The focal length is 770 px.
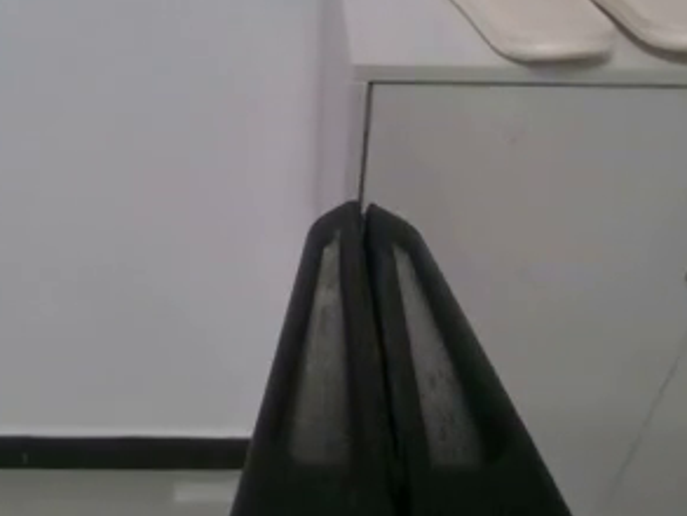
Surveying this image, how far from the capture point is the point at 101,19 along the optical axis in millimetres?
580

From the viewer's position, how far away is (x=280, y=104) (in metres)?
0.636

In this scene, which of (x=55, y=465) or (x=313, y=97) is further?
(x=55, y=465)

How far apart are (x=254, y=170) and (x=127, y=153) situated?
111 mm

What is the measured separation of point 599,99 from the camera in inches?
14.91

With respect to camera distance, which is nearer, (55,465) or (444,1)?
(444,1)

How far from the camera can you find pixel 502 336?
1.567ft

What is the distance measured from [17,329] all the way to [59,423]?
0.155m

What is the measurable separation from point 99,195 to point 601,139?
0.452 meters

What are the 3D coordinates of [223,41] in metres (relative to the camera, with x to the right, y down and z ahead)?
(-0.096, -0.172, 0.599)

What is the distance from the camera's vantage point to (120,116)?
63.1cm

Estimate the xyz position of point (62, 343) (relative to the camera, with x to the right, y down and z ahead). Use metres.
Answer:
(-0.298, 0.091, 0.787)

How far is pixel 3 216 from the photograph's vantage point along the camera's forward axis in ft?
2.235

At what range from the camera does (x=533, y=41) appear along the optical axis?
1.165 ft

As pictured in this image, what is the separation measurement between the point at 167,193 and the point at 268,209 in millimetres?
92

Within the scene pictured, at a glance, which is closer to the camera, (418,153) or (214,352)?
(418,153)

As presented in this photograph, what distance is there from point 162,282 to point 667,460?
46.9 cm

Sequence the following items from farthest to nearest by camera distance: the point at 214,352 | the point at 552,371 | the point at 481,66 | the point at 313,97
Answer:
the point at 214,352 → the point at 313,97 → the point at 552,371 → the point at 481,66

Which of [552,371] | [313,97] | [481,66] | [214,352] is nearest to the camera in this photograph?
[481,66]

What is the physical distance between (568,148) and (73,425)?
0.689 meters

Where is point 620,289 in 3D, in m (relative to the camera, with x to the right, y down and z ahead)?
(0.164, 0.019, 0.463)

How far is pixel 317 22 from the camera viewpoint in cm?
59.6

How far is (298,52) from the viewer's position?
0.611 meters
